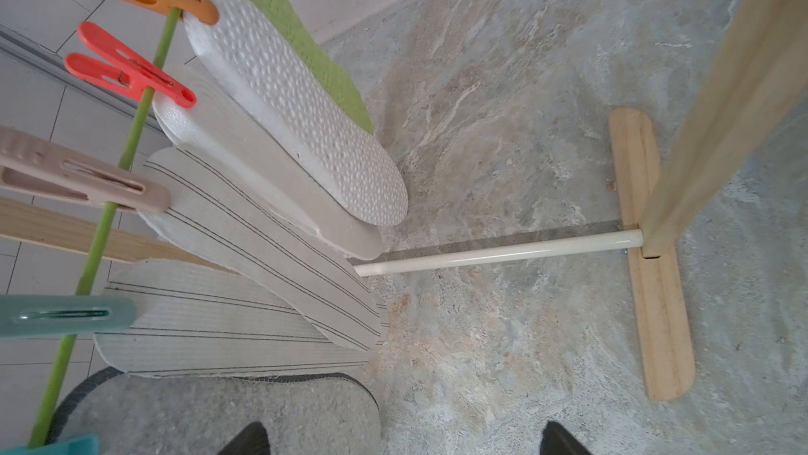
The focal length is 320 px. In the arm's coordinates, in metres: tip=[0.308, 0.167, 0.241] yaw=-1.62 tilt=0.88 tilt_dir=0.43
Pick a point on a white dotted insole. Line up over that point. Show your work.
White dotted insole: pixel (246, 53)
Going straight down, the gripper lands at: (527, 382)
Error right in the image ≈ -0.101 m
Error up in the image ≈ 0.178 m
Image right, in the arm's axes = (cos(yaw), sin(yaw)) = (cos(-1.62), sin(-1.62)) = (-0.049, -0.999)
Image up, in the arm's axes = (-sin(yaw), cos(yaw)) = (0.999, -0.049)
Move = error right * image right + error up * image up = -0.101 * (-0.049, -0.999) + 0.178 * (0.999, -0.049) = (0.183, 0.092) m
Goal = tip + move = (0.308, 0.167) + (0.183, 0.092) = (0.491, 0.259) m
Distance to move = sqrt(0.183^2 + 0.092^2) = 0.205 m
Lined up to begin with (within 0.02 m)? 0.205 >= 0.02, so no
